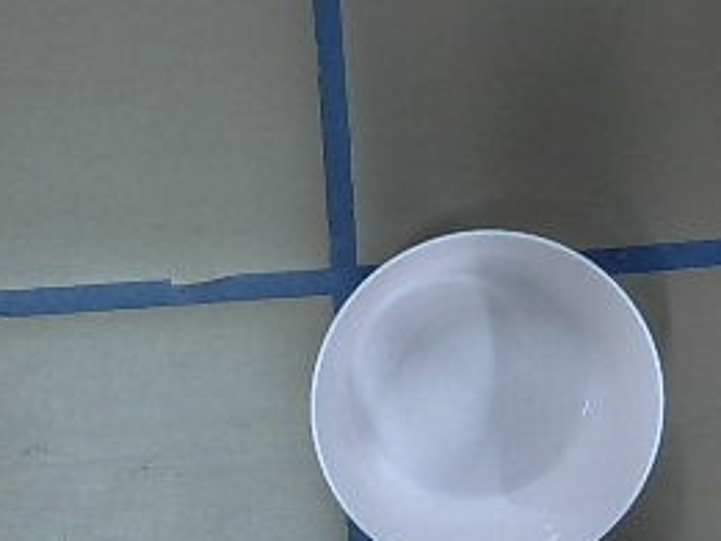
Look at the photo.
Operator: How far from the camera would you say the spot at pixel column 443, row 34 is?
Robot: 46.3cm.
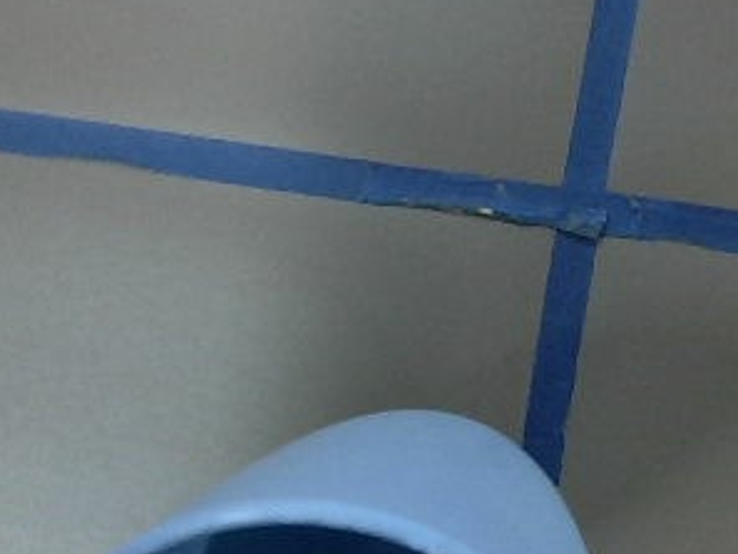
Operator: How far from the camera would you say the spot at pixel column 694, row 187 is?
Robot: 25.7cm.
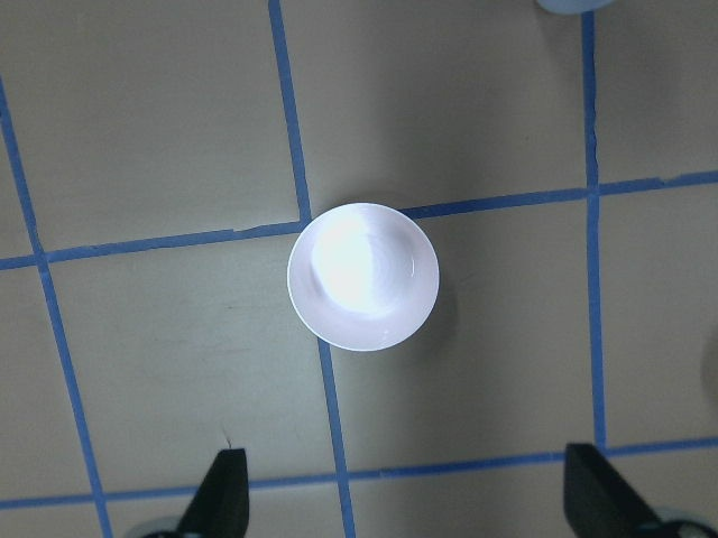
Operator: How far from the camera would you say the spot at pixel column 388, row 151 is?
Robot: 42.9cm.
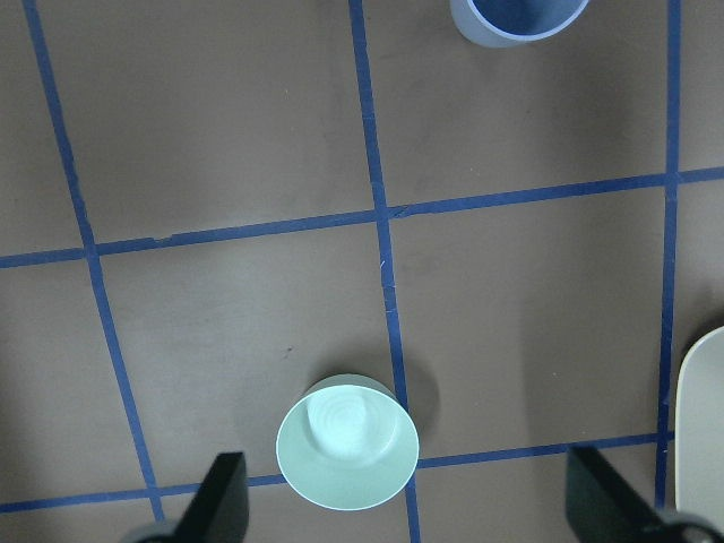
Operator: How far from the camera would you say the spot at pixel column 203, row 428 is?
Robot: 48.5cm.
